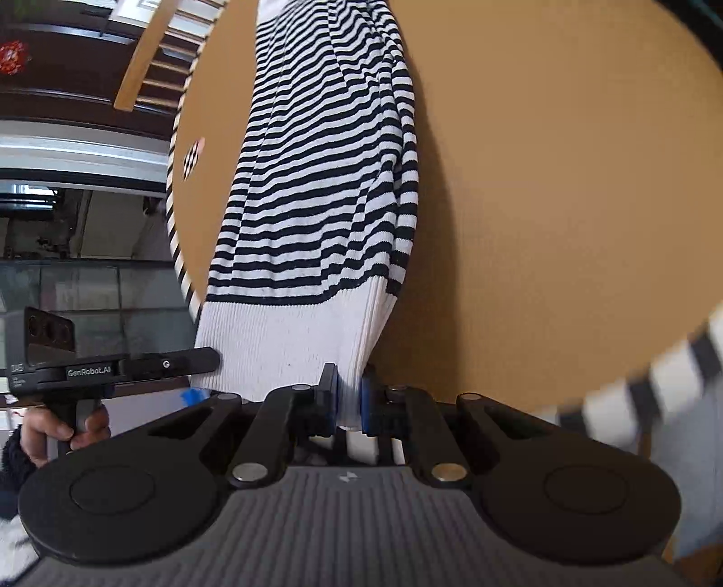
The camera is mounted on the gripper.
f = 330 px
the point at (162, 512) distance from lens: 4.1 cm
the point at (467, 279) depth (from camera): 20.9 cm
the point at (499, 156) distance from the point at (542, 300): 9.7 cm
